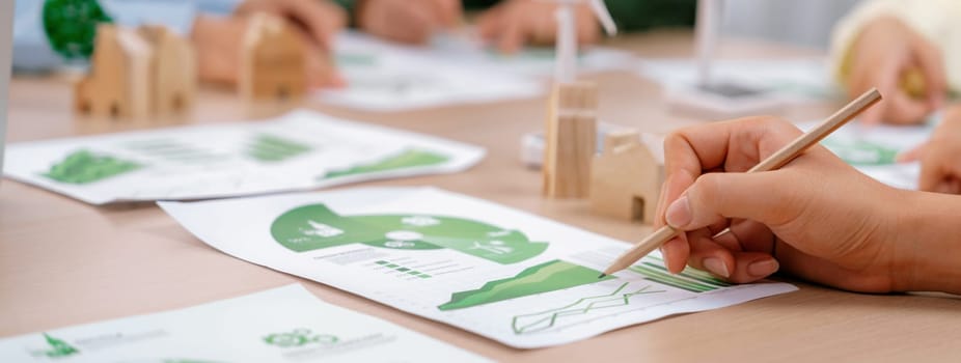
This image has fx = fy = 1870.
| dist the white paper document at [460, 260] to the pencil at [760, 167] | 147 mm |
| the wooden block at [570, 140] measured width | 29 mm |
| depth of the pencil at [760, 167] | 843 mm |
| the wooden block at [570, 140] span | 64 mm |
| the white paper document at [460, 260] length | 298 mm |
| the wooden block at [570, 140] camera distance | 1050 mm |
